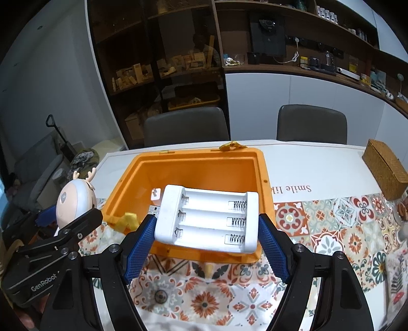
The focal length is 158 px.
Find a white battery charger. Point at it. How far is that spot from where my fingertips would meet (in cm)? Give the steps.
Where the fingertips would meet: at (207, 218), depth: about 12.9 cm
White battery charger: at (207, 218), depth: about 11.3 cm
Forward = object depth - fingertip depth = 11.3 - 12.9 = -1.6 cm
Right of the fingertips: about 0.0 cm
Down from the fingertips: about -0.4 cm
Straight-line distance = sqrt(forward^2 + right^2 + down^2) = sqrt((-1.6)^2 + 0.0^2 + (-0.4)^2) = 1.6 cm
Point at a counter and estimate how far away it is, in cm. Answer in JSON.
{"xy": [318, 163], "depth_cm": 45.4}
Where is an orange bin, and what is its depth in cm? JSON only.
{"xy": [259, 178], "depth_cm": 26.0}
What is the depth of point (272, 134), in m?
0.970
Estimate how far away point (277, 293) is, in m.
0.217
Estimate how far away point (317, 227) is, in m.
0.297
